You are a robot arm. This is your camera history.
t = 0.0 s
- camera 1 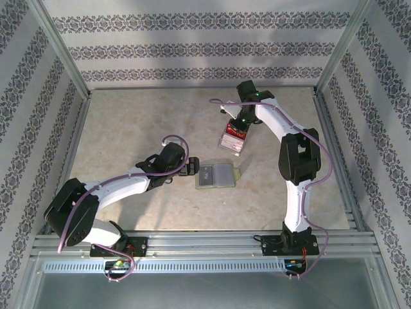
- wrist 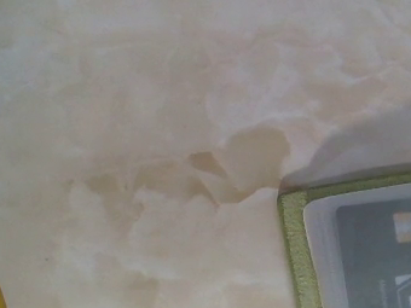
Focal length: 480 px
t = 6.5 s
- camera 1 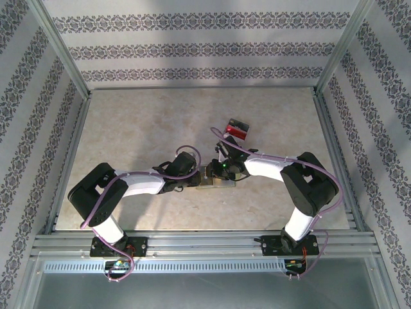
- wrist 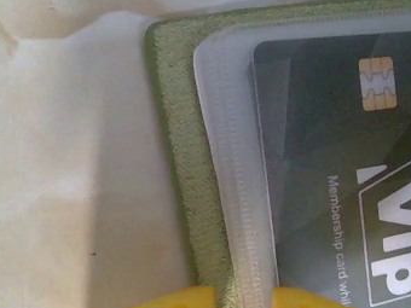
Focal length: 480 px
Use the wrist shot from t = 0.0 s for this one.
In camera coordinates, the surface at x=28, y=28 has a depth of 17.0 cm.
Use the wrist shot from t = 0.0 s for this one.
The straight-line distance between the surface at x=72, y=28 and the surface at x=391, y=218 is 13.7 cm.
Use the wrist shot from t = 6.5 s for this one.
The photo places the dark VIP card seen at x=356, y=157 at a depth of 9.8 cm.
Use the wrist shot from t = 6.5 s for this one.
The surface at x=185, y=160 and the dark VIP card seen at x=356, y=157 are 3.6 cm apart.
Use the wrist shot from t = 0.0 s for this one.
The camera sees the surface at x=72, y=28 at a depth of 17.4 cm.
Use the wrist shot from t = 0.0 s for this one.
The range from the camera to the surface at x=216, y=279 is 16.9 cm.
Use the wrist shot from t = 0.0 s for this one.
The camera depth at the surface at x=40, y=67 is 16.9 cm.
